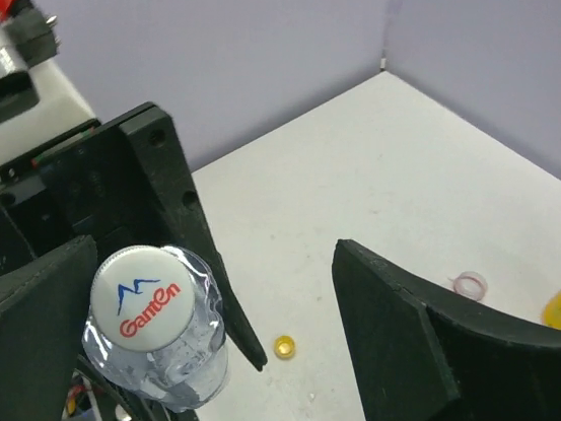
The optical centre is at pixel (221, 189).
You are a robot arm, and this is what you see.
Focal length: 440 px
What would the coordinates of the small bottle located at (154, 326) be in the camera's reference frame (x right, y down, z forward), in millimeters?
(-21, 43, 137)

